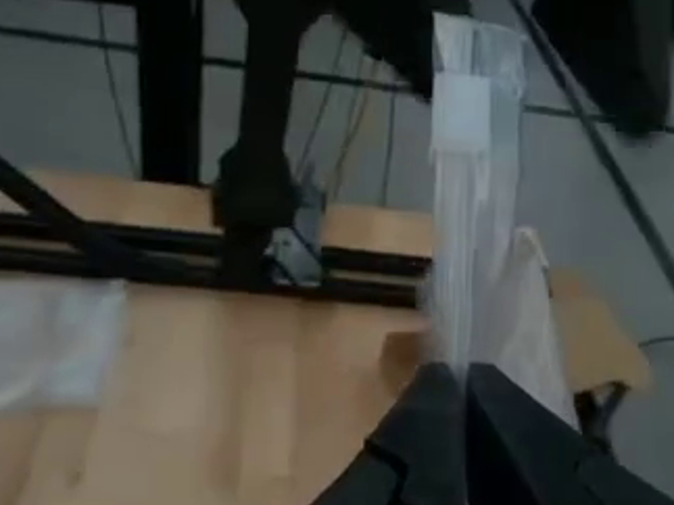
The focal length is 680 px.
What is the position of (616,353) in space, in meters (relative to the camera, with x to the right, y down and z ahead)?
(0.288, 0.104, 0.674)

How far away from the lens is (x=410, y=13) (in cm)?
13.1

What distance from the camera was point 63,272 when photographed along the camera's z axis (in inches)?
29.27

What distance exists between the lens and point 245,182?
0.657 m

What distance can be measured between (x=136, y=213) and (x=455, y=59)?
75.2 centimetres

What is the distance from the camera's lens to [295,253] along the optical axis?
2.556 feet

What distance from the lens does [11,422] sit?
605 millimetres

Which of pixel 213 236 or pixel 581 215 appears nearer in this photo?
pixel 213 236

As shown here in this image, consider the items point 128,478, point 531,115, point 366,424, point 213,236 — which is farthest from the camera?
point 531,115

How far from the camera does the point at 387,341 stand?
68.5cm

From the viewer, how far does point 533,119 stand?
2694mm

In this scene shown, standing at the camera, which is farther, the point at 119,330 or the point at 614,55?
the point at 119,330

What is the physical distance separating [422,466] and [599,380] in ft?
2.076

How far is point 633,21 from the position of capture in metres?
0.136

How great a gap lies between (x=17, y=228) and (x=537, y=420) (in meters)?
0.780

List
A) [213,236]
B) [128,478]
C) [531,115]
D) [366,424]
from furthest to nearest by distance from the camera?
1. [531,115]
2. [213,236]
3. [366,424]
4. [128,478]

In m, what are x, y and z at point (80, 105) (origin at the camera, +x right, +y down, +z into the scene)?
(-0.822, -0.473, 2.262)

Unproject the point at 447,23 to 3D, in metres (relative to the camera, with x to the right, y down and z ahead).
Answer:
(0.020, -0.041, 0.121)

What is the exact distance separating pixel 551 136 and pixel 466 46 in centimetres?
265.3

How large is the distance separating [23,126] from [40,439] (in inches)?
69.09

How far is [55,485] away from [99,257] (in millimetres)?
251

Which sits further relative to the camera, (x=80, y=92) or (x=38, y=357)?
(x=80, y=92)

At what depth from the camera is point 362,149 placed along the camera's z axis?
7.370 feet
